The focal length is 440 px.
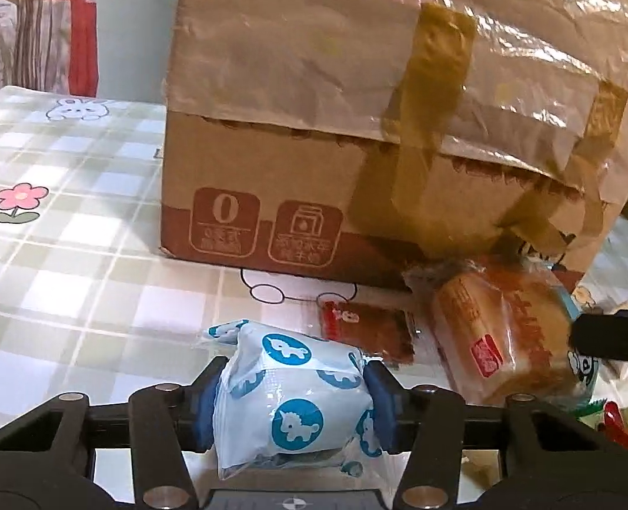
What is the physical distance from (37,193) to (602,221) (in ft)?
1.30

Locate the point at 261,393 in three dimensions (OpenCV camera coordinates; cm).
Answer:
(-1.5, 4.0, 12.2)

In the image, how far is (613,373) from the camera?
25.2 centimetres

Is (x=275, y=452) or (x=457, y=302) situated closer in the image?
(x=275, y=452)

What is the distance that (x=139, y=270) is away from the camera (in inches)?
9.38

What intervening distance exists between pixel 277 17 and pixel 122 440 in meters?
0.17

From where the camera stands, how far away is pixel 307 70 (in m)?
0.19

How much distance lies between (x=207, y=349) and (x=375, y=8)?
0.18 m

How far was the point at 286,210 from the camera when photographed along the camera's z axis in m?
0.23

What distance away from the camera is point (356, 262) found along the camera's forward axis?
0.848 feet

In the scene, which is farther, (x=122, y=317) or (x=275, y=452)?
(x=122, y=317)

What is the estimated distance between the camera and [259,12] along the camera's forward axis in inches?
6.66

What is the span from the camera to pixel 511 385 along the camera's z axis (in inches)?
7.57

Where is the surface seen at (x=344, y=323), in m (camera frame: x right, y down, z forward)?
(0.017, 0.037, 0.236)

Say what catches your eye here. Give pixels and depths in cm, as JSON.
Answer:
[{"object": "white pouch", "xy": [289, 405], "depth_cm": 12.2}, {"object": "taped cardboard box", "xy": [391, 102], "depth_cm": 19.7}, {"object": "worktop", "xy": [9, 278], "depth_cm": 20.6}, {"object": "wrapped bread loaf", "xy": [503, 337], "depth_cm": 20.1}, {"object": "red sachet", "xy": [365, 331], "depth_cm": 23.6}]

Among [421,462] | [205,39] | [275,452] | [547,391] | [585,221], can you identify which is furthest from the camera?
[585,221]

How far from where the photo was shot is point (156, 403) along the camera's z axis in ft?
0.29

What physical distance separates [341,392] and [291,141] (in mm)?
128
